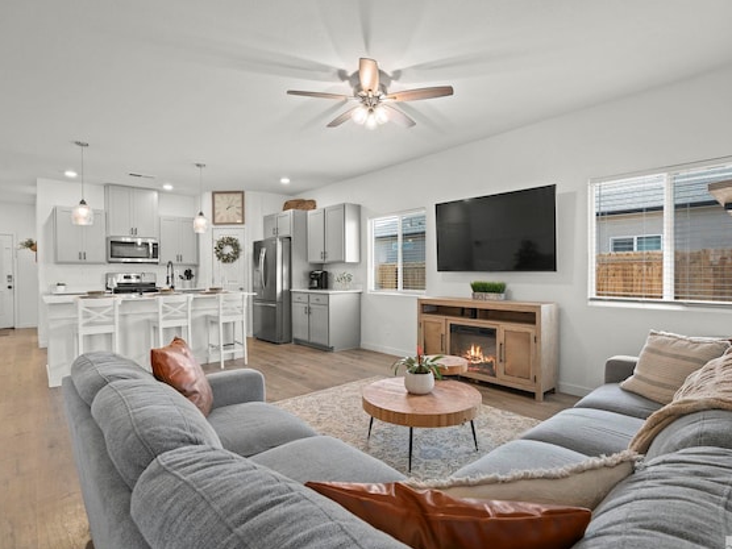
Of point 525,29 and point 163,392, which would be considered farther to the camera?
point 525,29

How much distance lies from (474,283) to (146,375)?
357cm

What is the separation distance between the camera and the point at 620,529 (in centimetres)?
59

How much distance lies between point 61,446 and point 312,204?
205 inches

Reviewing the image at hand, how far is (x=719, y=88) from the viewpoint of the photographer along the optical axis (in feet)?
9.86

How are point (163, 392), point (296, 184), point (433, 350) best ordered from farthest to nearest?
point (296, 184) → point (433, 350) → point (163, 392)

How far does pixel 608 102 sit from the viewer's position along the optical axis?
11.8 feet

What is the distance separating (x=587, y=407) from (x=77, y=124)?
525 cm

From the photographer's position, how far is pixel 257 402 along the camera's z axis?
2.42 m

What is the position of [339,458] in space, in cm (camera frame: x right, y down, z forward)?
(-10, 74, 160)

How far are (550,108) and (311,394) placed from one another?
3616 mm

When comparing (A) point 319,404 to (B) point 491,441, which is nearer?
(B) point 491,441

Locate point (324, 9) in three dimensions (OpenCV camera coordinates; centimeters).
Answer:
(-24, -158, 242)

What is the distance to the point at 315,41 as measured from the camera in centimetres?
274

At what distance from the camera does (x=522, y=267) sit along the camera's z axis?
165 inches

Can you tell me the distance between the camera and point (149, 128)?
4399mm

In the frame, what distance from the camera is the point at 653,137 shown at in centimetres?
336

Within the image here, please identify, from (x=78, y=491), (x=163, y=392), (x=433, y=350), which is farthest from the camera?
(x=433, y=350)

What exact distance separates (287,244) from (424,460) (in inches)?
199

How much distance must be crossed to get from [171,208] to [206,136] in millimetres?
3880

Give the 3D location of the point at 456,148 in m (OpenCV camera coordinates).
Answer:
(1.13, -1.56, 4.94)

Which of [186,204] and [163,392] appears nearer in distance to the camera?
[163,392]

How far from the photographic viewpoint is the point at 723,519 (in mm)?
580
